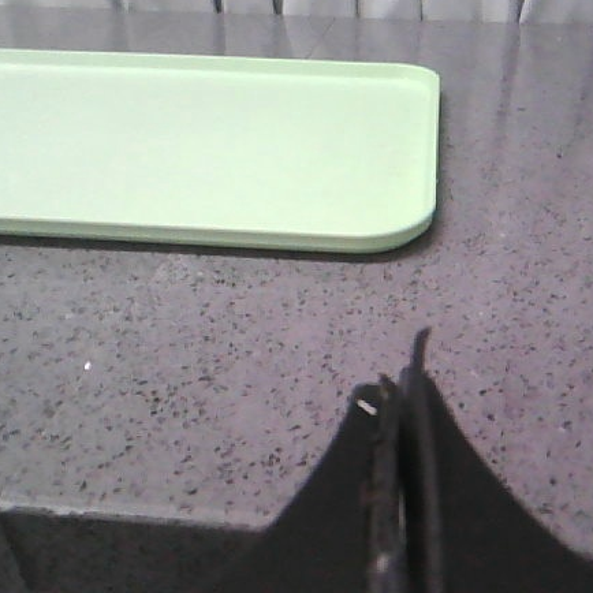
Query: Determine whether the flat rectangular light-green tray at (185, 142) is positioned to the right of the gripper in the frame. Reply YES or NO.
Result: NO
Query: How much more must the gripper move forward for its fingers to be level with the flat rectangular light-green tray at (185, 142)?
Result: Around 292 millimetres forward.
